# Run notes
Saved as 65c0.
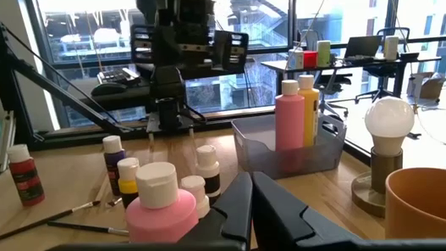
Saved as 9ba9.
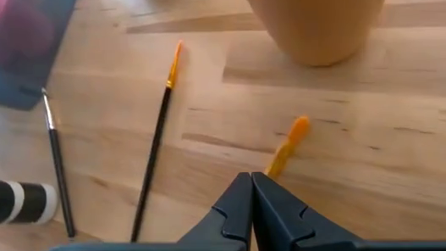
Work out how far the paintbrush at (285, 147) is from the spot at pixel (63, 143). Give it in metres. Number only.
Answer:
0.209
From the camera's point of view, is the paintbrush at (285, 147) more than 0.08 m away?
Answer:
Yes.
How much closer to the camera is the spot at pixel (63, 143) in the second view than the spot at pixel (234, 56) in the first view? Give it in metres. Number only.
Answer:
0.204
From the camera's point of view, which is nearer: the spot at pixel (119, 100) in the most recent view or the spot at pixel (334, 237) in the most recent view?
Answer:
spot at pixel (334, 237) in the most recent view
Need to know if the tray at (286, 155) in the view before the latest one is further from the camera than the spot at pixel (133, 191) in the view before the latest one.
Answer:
Yes.
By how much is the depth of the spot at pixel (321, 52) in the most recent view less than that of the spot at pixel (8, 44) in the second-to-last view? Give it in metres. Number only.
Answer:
0.480
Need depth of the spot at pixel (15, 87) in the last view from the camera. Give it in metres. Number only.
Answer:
0.270
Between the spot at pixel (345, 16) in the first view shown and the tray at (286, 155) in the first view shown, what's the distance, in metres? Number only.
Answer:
3.718
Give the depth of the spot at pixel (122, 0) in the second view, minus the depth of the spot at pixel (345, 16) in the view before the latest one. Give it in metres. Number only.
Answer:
-3.279
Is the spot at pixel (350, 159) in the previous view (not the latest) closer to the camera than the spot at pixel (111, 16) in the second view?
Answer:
No.
